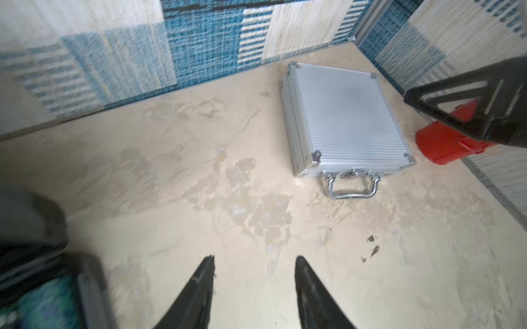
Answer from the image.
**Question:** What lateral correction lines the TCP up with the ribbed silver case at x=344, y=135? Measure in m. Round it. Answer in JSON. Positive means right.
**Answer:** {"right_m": 0.15}

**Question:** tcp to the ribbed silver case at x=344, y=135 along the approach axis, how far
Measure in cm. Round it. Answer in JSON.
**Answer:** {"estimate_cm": 23}

